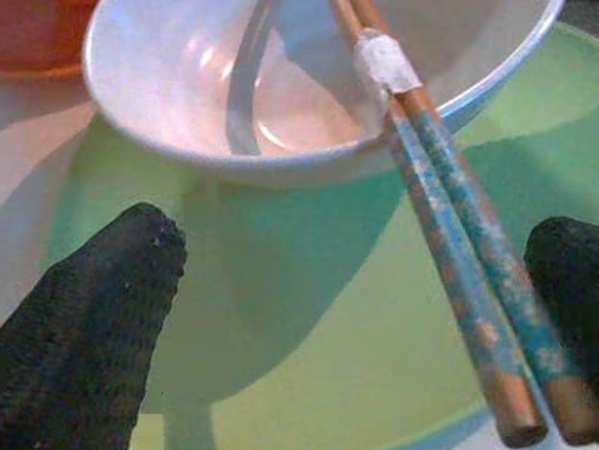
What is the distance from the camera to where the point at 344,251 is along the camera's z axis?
19.4 centimetres

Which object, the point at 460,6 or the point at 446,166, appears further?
the point at 460,6

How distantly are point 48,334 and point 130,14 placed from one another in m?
0.160

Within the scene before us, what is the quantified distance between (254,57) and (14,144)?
0.145m

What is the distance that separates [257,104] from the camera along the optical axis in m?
0.222

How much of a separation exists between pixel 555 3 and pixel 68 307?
138 millimetres

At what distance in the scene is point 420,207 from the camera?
0.111m

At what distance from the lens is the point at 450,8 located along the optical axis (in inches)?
7.75

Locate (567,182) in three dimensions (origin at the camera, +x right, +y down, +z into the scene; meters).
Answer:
(0.091, -0.014, 0.188)

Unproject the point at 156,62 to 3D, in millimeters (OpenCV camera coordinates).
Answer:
(-51, -58, 197)

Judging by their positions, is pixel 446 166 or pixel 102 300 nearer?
pixel 102 300

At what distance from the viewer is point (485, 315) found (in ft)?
0.296

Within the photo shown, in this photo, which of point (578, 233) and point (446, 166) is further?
point (446, 166)

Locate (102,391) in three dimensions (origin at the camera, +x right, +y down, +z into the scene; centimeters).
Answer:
(-2.5, 2.1, 7.1)

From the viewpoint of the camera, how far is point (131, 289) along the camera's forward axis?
8.0cm

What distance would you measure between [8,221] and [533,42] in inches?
9.08

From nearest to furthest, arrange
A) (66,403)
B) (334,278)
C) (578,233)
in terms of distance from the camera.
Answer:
(66,403) → (578,233) → (334,278)

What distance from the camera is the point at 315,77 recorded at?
222 mm

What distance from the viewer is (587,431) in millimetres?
74

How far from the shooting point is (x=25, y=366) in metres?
0.061

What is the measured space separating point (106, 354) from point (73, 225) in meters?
0.175

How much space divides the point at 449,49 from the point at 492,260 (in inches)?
4.89

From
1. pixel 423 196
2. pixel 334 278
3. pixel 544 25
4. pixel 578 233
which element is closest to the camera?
pixel 578 233
